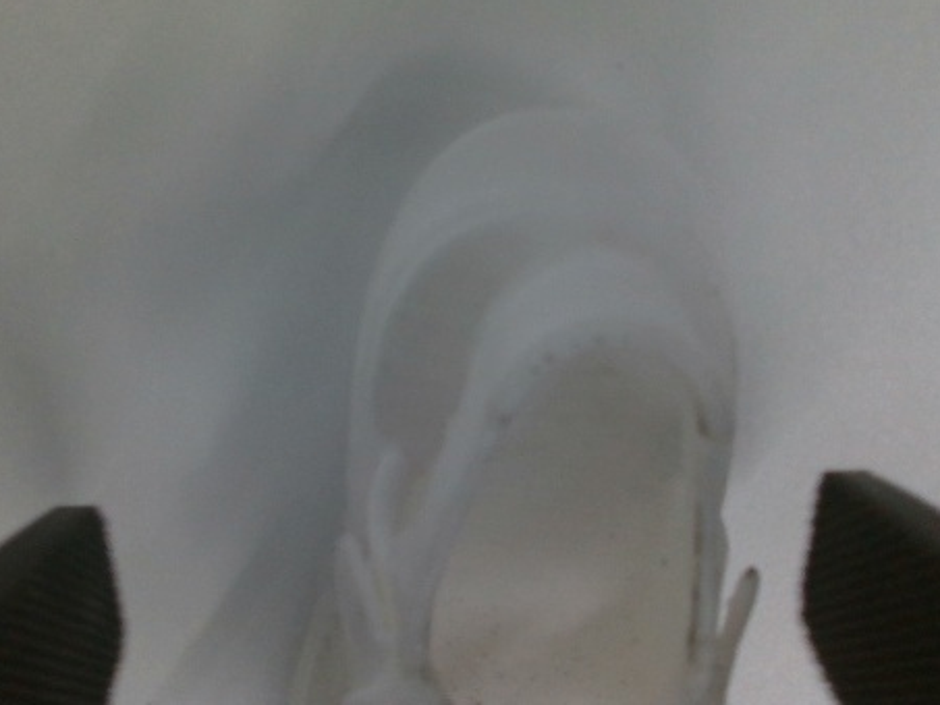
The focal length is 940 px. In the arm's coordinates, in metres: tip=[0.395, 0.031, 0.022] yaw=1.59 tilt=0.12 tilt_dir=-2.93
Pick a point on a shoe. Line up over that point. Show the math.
Shoe: at (553, 480)
Going straight down, the gripper lands at: (454, 507)
Offset right in the image ≈ 0.014 m
Offset up in the image ≈ 0.004 m
Image right, in the arm's axes = (cos(yaw), sin(yaw)) = (cos(1.59), sin(1.59)) = (-0.019, 1.000)
Image up, in the arm's axes = (-sin(yaw), cos(yaw)) = (-1.000, -0.019)
Move = offset right · image right + offset up · image up = 0.014 · (-0.019, 1.000) + 0.004 · (-1.000, -0.019) = (-0.004, 0.014) m
Goal = tip + move = (0.395, 0.031) + (-0.004, 0.014) = (0.391, 0.045) m
Length of the move = √((-0.004)² + 0.014²) = 0.015 m
Lined up already (within 0.02 m)? 0.015 < 0.02, so yes
